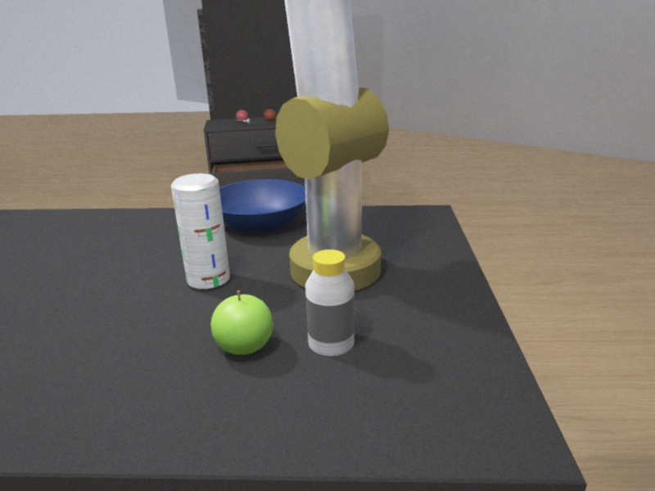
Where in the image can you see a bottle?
(330, 304)

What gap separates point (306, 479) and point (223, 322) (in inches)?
6.57

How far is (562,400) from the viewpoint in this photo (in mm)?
1339

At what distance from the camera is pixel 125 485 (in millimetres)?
389

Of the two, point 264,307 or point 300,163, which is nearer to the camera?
point 264,307

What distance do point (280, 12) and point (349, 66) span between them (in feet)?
7.250

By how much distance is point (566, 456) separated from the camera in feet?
1.282

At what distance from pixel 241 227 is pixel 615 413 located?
1.098 meters

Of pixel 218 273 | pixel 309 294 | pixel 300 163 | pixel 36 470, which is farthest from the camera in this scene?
pixel 218 273

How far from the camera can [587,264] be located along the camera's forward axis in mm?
2003

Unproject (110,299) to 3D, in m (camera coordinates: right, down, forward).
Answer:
(-0.259, 0.064, 0.618)

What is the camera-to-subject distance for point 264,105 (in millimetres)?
2717

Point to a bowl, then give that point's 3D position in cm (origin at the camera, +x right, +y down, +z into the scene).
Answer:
[261, 201], at (-11.0, -7.3, 85.8)

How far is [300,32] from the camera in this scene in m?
0.524

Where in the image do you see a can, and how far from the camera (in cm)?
(201, 231), 59.3 cm

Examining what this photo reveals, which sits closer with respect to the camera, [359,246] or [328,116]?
[328,116]

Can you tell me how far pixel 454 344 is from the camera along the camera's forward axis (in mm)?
520

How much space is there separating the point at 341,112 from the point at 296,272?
198 mm

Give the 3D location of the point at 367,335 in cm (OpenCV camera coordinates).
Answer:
(4.1, 9.3, 53.8)

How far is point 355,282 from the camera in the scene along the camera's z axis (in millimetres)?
609
